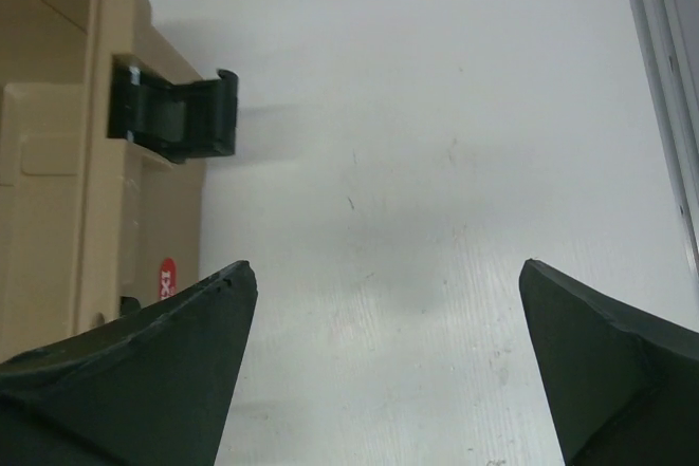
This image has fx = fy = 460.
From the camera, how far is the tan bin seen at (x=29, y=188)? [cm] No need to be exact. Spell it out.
Forty-two centimetres
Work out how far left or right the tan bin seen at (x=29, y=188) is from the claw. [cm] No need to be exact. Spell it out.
Thirty-four centimetres to the left
